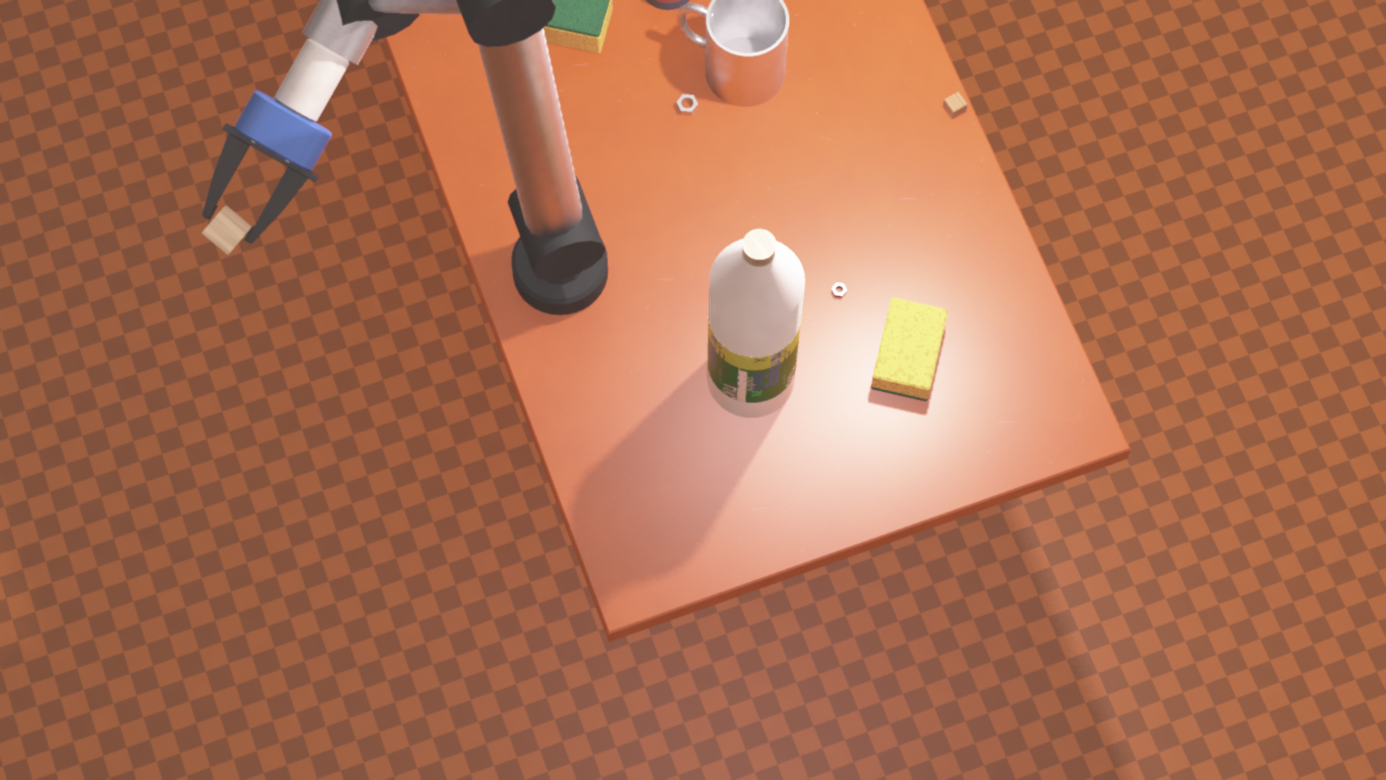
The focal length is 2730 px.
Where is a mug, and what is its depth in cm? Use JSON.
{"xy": [742, 48], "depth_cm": 286.5}
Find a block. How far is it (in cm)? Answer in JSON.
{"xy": [227, 230], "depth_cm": 242.4}
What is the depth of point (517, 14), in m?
2.197
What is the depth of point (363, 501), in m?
3.529
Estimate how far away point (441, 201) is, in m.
3.692
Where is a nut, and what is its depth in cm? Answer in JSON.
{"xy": [685, 110], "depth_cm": 282.9}
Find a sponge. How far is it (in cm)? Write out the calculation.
Location: (909, 349)
Endpoints: (898, 394), (919, 303)
Size in the image = √((919 − 898)² + (394 − 303)²) = 93 px
Actual size ≈ 9.6 cm
Depth = focal length × actual size ÷ size in the image = 2730 × 9.6 ÷ 93 = 281.8 cm
